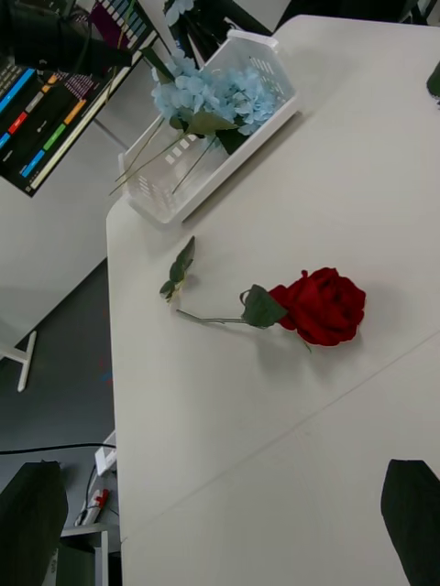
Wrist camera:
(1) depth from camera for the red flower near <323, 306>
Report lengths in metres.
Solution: 0.334 m.
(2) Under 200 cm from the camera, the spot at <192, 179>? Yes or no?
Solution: Yes.
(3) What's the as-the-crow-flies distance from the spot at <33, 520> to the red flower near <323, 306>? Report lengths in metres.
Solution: 0.290 m.
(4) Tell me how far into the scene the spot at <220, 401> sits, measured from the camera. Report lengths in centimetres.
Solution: 43.8 cm.
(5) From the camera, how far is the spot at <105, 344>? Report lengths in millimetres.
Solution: 2283 mm.
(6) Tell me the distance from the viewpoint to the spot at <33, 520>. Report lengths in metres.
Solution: 0.086 m.
